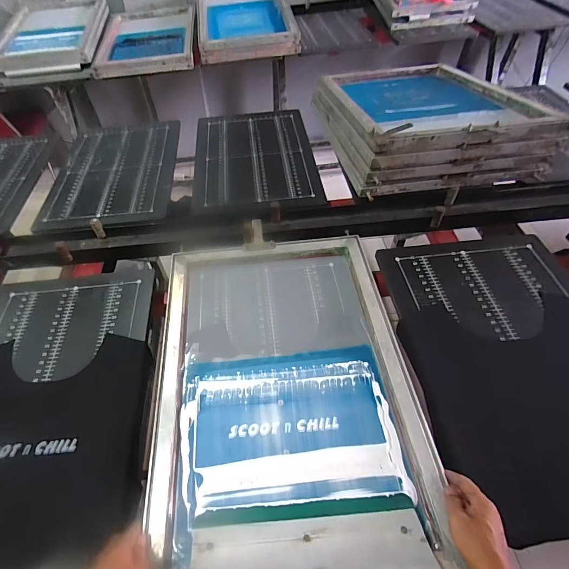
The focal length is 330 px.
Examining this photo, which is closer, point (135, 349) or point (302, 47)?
point (135, 349)

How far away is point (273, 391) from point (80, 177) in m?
0.956

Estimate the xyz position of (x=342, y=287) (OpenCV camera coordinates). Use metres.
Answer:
(0.129, 0.011, 0.776)

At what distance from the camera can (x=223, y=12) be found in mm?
1711

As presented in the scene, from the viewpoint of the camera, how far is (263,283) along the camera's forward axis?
78.7 centimetres

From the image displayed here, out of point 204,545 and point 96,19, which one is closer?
point 204,545

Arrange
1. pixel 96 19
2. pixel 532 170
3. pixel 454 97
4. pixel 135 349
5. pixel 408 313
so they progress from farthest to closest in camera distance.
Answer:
pixel 96 19 > pixel 454 97 > pixel 532 170 > pixel 408 313 > pixel 135 349

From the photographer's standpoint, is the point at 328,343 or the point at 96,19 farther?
the point at 96,19

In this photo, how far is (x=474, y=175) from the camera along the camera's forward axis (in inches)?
35.01

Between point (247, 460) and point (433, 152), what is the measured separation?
0.784m

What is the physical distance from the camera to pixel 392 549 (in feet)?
1.431

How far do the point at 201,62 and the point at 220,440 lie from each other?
5.341 ft

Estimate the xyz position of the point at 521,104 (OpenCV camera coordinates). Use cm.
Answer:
(59.9, -45.3, 93.7)

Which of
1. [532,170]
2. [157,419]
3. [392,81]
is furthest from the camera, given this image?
[392,81]

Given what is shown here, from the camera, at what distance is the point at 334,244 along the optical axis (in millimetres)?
837

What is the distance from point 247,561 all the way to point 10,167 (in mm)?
1352

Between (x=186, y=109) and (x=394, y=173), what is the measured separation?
6.171 feet

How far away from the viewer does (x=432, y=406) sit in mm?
651

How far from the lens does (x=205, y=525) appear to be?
47.1 centimetres

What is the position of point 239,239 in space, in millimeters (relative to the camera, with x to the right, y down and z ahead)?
(-116, -110, 842)

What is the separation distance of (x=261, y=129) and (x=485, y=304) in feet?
2.986

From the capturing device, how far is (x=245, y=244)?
829 millimetres

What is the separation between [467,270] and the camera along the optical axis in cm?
81.1
